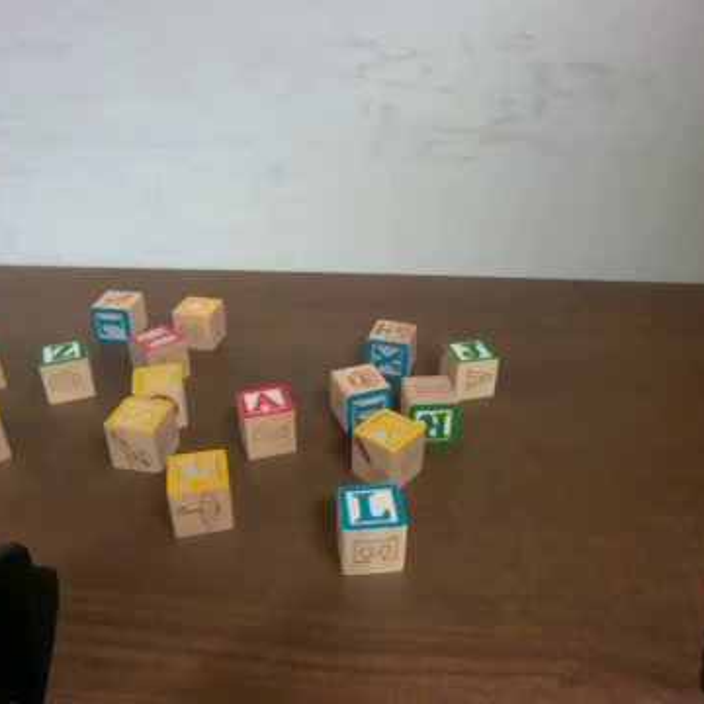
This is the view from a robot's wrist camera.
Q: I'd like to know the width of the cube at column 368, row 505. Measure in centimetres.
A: Side to side, the width of the cube at column 368, row 505 is about 3.2 cm.
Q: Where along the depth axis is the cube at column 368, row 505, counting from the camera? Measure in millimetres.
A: The camera sees the cube at column 368, row 505 at a depth of 301 mm.
